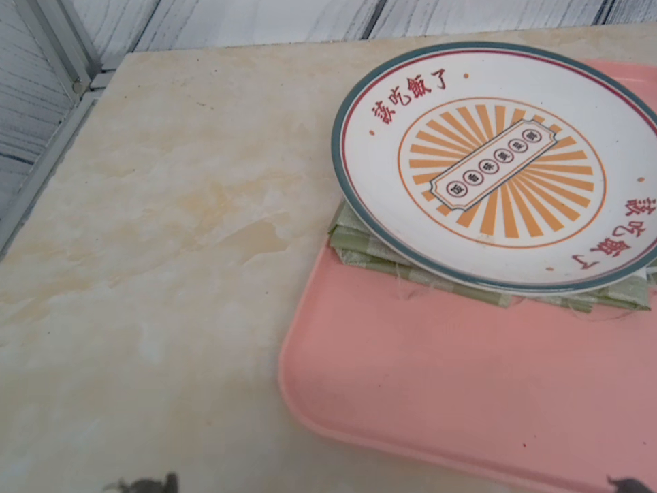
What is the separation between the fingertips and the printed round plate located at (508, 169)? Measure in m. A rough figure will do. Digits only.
0.21
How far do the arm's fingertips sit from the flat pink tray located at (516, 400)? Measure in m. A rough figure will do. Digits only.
0.13
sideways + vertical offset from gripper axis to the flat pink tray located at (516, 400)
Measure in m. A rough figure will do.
0.06 right, 0.07 down
